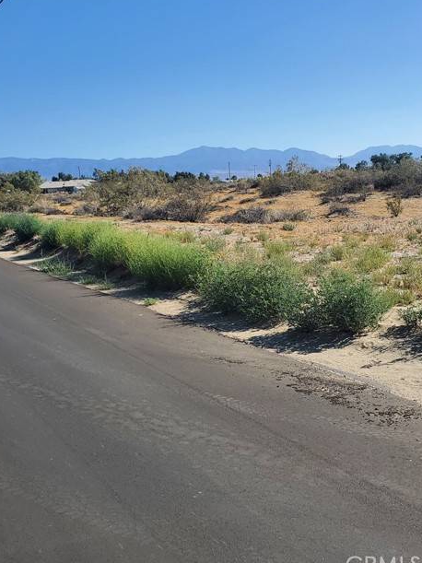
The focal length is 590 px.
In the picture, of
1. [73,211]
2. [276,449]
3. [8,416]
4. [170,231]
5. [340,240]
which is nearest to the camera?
[276,449]

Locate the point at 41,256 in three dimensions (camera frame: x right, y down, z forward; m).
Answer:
(-6.45, -0.95, 22.37)

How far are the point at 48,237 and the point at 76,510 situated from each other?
20.3 metres

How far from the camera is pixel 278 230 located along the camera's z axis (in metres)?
25.1

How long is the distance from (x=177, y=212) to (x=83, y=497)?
99.5ft

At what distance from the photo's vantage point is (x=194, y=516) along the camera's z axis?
3.88 m

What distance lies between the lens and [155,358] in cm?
798

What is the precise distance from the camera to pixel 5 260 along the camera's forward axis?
72.3 feet

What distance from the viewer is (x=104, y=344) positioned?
29.2ft

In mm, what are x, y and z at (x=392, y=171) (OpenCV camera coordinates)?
(12221, -7364, 39443)

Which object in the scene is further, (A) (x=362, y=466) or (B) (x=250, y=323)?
(B) (x=250, y=323)

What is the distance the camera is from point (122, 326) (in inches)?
402

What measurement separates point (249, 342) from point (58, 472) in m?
4.63

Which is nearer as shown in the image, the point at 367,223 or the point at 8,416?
the point at 8,416

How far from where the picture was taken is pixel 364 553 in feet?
11.3

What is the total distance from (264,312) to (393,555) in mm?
6483

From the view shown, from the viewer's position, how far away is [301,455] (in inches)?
189

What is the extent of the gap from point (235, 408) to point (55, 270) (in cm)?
1308

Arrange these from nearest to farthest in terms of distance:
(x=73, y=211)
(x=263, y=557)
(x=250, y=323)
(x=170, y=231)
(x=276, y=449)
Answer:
1. (x=263, y=557)
2. (x=276, y=449)
3. (x=250, y=323)
4. (x=170, y=231)
5. (x=73, y=211)

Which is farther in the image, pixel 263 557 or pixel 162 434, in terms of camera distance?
pixel 162 434

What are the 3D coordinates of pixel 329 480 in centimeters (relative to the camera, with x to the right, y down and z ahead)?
(88, 147, 435)

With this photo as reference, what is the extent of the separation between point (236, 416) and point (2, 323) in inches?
242

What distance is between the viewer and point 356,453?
4.81 m
